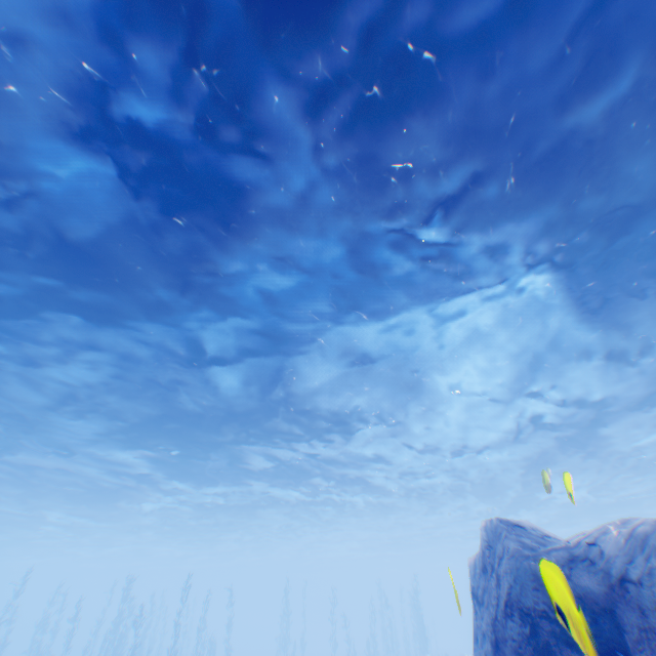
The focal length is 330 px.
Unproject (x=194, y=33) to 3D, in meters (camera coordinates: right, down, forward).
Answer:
(-2.19, -4.83, 5.38)

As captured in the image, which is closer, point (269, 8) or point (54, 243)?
point (269, 8)

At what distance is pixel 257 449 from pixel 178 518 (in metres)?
21.4

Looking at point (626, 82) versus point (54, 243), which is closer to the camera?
point (626, 82)

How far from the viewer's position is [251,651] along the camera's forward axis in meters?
57.4

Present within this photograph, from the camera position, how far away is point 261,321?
424 inches

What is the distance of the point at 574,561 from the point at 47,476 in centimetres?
2950

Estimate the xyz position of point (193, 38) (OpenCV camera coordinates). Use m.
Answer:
(-2.23, -4.79, 5.42)

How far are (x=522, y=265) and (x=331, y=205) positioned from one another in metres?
5.68

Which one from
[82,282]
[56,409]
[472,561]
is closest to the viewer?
[472,561]

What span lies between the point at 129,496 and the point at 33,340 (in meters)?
21.2

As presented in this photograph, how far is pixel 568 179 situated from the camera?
7.35 metres

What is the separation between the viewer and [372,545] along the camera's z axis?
5056 centimetres

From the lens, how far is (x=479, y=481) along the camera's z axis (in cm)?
2514

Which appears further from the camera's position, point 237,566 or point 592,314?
point 237,566

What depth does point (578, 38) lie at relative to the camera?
551cm

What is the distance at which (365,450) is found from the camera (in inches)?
779

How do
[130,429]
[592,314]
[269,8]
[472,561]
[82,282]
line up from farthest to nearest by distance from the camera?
[130,429], [592,314], [82,282], [472,561], [269,8]

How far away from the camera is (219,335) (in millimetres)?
11297

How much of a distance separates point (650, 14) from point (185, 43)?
760 centimetres

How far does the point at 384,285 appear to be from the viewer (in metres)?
9.66

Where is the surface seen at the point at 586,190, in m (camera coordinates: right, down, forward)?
(5.95, -3.17, 7.54)

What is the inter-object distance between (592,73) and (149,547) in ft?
210
